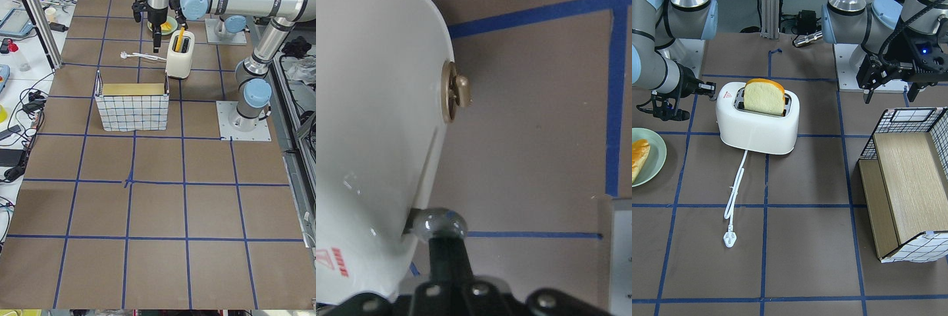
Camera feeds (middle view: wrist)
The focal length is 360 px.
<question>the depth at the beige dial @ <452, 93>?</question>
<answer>8.5 in</answer>
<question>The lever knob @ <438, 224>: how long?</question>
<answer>0.9 in</answer>
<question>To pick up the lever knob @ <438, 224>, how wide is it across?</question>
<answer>0.5 in</answer>
